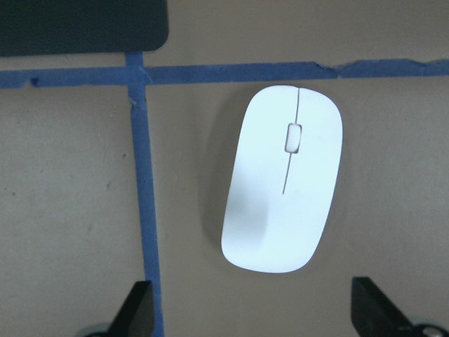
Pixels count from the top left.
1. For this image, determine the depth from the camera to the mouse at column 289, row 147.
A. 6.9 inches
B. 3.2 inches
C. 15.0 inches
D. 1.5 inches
A
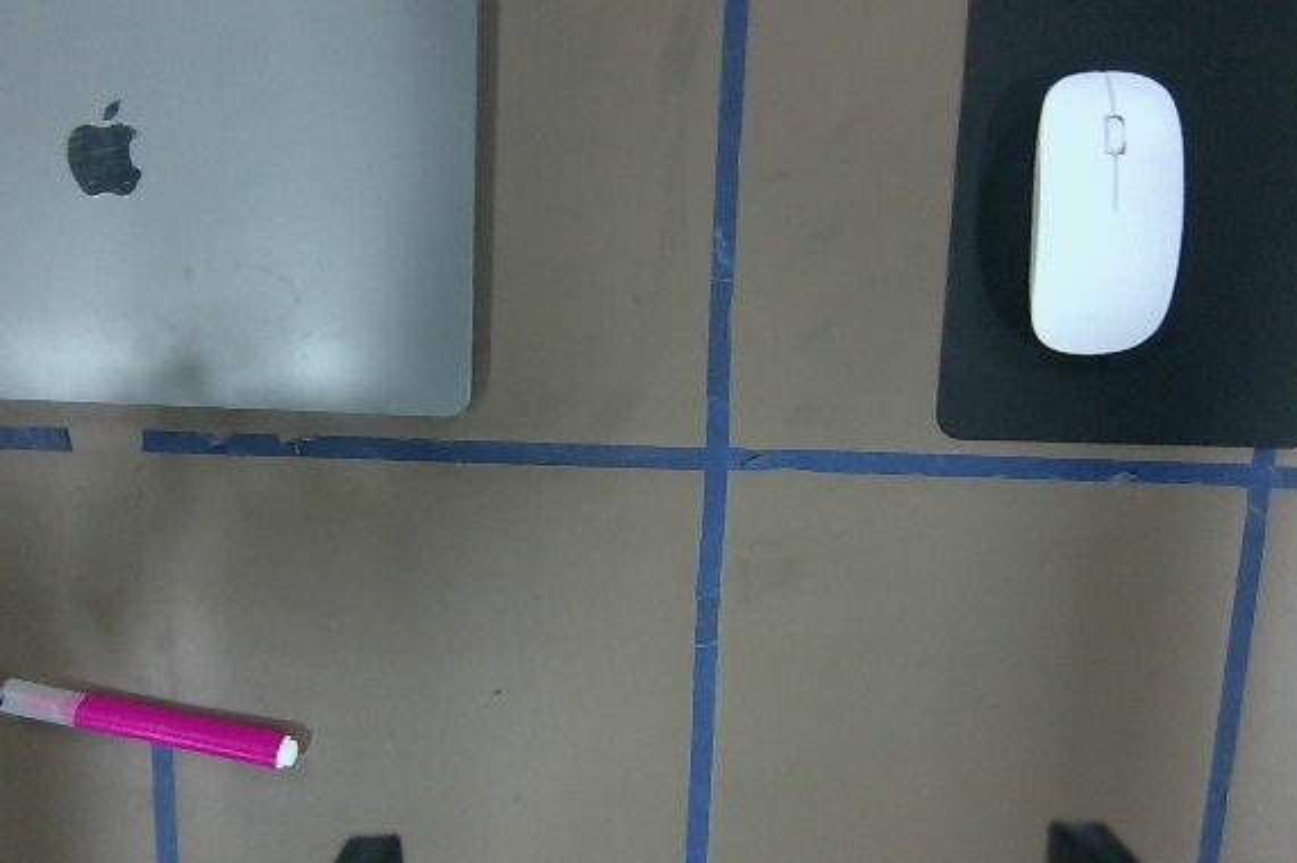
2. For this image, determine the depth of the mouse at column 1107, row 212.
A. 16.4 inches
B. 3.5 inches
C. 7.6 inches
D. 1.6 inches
A
